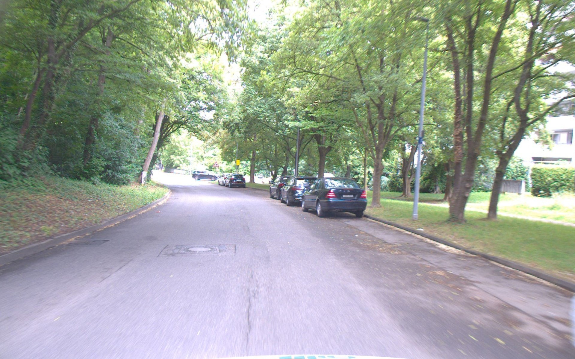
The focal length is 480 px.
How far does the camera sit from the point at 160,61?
19.1 meters

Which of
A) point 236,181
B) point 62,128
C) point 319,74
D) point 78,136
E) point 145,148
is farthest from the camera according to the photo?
point 236,181

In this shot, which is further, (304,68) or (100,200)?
(304,68)

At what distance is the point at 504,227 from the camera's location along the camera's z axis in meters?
13.0

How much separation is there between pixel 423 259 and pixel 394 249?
3.45 feet

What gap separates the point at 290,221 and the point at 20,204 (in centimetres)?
781

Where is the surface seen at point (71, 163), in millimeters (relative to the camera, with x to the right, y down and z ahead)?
(-12630, -711, 27680)

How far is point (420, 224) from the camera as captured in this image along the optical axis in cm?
1391

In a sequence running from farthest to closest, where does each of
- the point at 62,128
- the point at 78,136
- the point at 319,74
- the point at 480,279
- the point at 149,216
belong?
the point at 78,136, the point at 62,128, the point at 319,74, the point at 149,216, the point at 480,279

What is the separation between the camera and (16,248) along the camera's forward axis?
8.54 metres

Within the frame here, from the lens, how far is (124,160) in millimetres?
30790

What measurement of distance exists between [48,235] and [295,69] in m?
12.0

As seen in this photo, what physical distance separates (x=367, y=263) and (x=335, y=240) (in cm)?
306

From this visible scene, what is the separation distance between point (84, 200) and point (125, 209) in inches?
64.0

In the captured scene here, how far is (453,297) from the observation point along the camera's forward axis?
6.13 m

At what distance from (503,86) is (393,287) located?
14.1 m

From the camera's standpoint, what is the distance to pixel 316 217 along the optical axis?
1779cm

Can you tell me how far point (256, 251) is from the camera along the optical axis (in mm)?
9679

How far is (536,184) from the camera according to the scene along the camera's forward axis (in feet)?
132

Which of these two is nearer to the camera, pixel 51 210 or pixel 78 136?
pixel 51 210

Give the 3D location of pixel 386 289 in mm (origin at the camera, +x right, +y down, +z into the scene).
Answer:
(1277, 1460, 6552)

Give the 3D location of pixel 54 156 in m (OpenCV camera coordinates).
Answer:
(-11.54, -0.91, 23.44)

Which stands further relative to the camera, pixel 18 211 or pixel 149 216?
pixel 149 216
